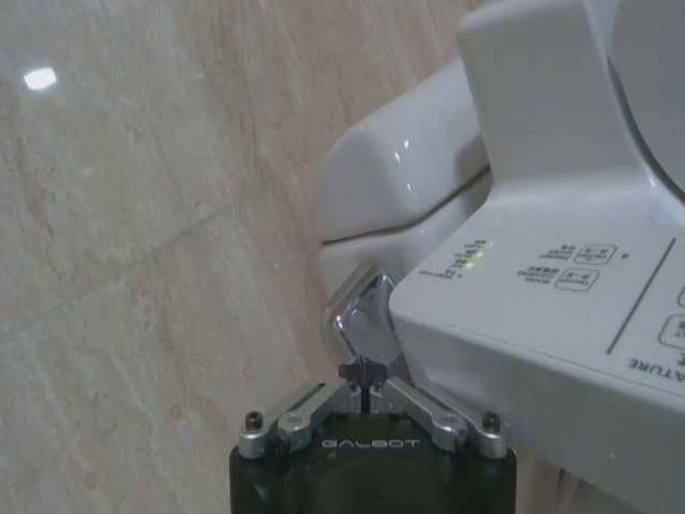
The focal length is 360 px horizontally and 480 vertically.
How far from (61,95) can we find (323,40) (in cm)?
21.9

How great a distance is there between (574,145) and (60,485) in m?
0.413

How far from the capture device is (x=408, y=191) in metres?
0.257

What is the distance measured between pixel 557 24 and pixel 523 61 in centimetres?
2.2

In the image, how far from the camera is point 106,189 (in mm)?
252

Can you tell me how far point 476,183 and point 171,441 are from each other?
1.104 ft

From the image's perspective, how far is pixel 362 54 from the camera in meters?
0.371

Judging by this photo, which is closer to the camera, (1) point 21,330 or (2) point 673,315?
(2) point 673,315

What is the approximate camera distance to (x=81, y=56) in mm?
256

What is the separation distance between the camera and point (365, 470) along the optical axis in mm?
108

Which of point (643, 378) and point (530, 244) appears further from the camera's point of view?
point (530, 244)

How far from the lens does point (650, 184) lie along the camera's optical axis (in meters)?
0.157

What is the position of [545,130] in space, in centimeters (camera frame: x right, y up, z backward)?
(10.9, 5.1, -18.7)

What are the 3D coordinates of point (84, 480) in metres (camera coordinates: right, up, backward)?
(-0.214, -0.139, -0.289)

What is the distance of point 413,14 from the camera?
0.412 metres

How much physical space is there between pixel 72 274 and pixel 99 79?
0.113 m

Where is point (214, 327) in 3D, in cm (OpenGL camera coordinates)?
(-12.5, -5.2, -34.1)

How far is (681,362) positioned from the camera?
3.83 inches

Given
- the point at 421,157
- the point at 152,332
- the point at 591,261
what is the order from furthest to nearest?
the point at 152,332 > the point at 421,157 > the point at 591,261

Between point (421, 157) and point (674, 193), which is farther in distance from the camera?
point (421, 157)

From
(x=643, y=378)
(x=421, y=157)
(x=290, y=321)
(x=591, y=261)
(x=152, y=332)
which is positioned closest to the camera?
(x=643, y=378)

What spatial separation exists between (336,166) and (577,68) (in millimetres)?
182

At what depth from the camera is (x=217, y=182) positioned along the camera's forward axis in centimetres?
28.9
